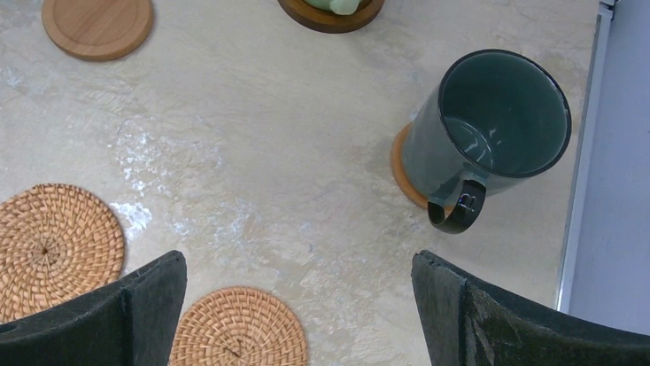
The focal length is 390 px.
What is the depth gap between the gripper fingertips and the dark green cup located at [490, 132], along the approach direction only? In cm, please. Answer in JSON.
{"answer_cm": 17}

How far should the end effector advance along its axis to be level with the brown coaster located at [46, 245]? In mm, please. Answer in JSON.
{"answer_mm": 78}

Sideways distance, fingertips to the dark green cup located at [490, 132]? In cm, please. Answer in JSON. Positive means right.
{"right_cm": 16}

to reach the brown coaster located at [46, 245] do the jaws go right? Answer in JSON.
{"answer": false}

